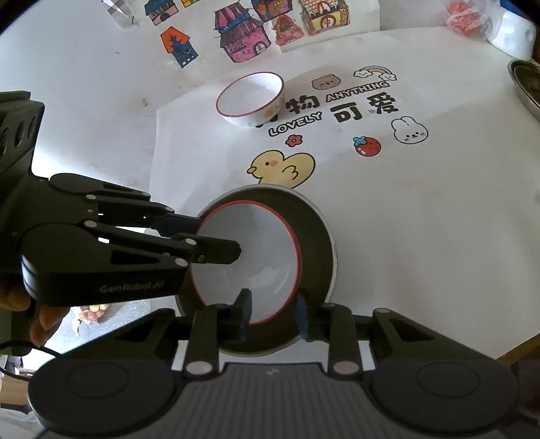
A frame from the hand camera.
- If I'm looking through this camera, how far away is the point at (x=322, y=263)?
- about 5.7 in
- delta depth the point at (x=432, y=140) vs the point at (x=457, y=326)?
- about 2.4 in
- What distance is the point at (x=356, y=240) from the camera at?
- about 8.1 in
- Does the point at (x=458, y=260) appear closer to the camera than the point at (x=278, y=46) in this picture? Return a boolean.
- true
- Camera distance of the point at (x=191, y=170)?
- about 11.9 in
